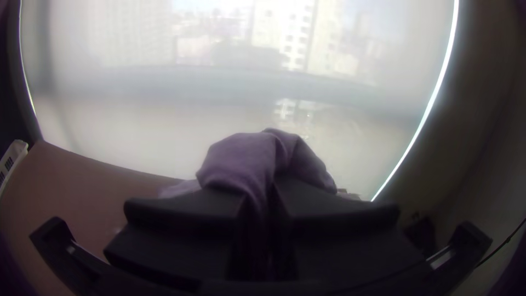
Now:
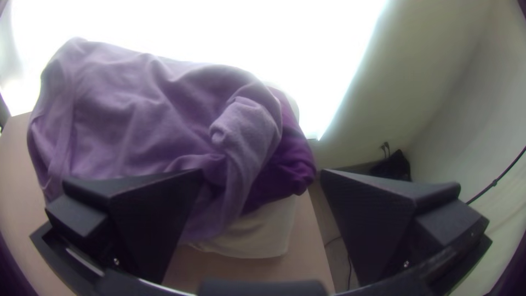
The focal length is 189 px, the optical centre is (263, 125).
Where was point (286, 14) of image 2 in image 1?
[357, 116]
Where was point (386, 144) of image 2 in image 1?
[416, 213]
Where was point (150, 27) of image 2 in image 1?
[225, 112]
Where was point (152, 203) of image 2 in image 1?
on the gripper
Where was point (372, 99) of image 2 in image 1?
[412, 179]
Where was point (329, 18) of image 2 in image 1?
[391, 118]
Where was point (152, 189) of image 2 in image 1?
on the gripper
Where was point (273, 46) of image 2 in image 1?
[341, 144]
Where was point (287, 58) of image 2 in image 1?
[350, 154]
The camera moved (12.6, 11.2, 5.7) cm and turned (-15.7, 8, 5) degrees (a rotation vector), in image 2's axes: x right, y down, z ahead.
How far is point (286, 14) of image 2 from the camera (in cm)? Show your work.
Same point in image 1: (357, 116)
Lens distortion: too large to triangulate
Depth by eye ≈ 43.1 cm
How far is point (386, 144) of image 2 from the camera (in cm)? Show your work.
Same point in image 1: (416, 213)
Lens distortion: too large to triangulate
Depth by eye ≈ 100.8 cm
